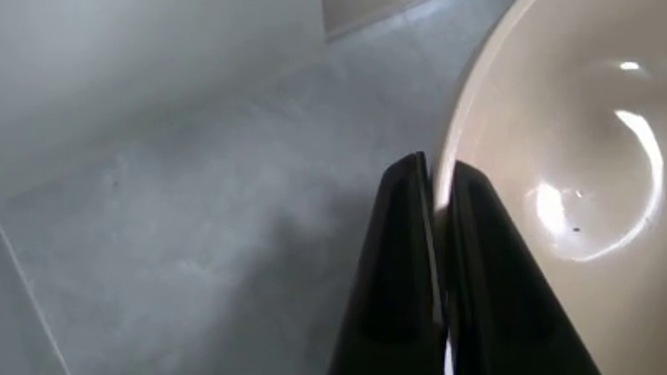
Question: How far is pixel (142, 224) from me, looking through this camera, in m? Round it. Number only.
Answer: 0.67

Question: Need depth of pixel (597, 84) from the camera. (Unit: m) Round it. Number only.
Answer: 0.15

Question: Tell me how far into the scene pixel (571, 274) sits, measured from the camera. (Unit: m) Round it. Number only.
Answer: 0.16

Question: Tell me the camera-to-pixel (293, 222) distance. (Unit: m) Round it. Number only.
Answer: 0.68

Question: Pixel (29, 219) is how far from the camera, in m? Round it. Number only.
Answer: 0.67

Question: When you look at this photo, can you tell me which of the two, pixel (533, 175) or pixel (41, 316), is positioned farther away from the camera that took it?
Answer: pixel (41, 316)

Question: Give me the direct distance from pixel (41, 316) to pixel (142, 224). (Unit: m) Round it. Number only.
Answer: 0.16

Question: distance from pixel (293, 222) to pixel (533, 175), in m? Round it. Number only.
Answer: 0.53

